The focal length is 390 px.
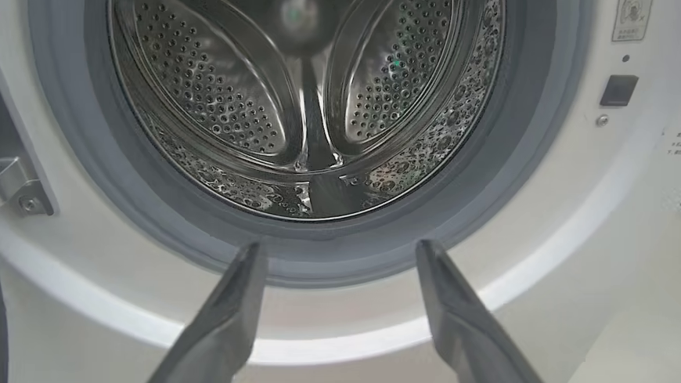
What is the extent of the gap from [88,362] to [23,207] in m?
0.145

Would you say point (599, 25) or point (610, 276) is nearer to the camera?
point (599, 25)

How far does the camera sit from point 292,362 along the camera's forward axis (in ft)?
1.115

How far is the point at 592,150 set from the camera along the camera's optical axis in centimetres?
28.2

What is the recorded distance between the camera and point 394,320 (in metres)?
0.351

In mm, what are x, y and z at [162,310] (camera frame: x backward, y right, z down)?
(-306, -142, 95)

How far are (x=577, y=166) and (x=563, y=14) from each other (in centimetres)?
11.6

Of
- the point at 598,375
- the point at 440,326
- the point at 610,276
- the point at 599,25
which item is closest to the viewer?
the point at 440,326

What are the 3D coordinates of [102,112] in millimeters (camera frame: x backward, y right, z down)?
(-219, -138, -45)

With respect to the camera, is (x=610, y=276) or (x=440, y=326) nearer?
(x=440, y=326)

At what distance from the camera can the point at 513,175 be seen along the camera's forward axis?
28.3 cm

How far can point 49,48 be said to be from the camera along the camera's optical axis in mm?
195

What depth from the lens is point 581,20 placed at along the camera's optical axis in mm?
227

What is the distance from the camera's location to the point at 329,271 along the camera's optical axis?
0.311 metres

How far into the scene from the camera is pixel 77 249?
0.265 meters

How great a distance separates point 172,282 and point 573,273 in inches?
12.84

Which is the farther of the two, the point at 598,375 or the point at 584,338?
the point at 598,375

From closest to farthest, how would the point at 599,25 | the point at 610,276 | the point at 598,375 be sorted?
the point at 599,25 → the point at 610,276 → the point at 598,375

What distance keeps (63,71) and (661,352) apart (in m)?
0.849

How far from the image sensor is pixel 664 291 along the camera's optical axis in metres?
0.741

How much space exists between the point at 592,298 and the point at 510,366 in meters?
0.352

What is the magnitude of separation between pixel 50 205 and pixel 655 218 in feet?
1.439

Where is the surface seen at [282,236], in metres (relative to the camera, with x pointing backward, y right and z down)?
(-0.318, -0.048, 0.037)
